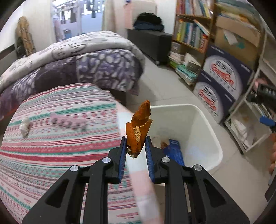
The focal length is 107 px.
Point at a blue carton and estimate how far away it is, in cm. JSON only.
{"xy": [174, 151], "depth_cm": 39.5}
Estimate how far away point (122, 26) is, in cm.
167.5
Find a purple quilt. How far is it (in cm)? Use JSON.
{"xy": [86, 65], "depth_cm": 40.0}
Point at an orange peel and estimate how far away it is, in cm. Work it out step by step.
Location: (139, 127)
Endpoints: (126, 123), (148, 131)
Span in pixels = sqrt((148 - 126)^2 + (131 - 123)^2) = 23 px
Actual span: about 2.6 cm
Depth = focal length * actual span / span in pixels = 107 * 2.6 / 23 = 12.1 cm
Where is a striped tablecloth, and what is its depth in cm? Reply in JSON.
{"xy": [51, 155], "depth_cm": 19.3}
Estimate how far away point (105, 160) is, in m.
0.07
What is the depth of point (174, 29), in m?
0.78
